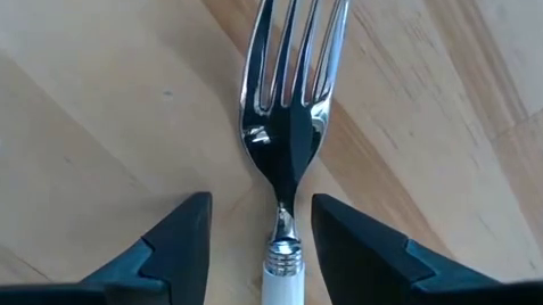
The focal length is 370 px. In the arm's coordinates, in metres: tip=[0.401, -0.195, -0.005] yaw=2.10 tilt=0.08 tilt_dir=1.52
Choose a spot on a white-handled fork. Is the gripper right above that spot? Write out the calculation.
White-handled fork: pixel (294, 155)
Going straight down, the gripper lands at: (269, 206)
Error right in the image ~ 0.004 m
Error up in the image ~ 0.019 m
Image right, in the arm's axes = (cos(yaw), sin(yaw)) = (cos(2.10), sin(2.10)) = (-0.505, 0.863)
Image up, in the arm's axes = (-sin(yaw), cos(yaw)) = (-0.863, -0.505)
Move = error right * image right + error up * image up = 0.004 * (-0.505, 0.863) + 0.019 * (-0.863, -0.505) = (-0.018, -0.006) m
Target = tip + move = (0.401, -0.195) + (-0.018, -0.006) = (0.383, -0.201) m
Distance to move = sqrt((-0.018)**2 + (-0.006)**2) = 0.019 m
Lined up (within 0.02 m)? 0.019 < 0.02, so yes
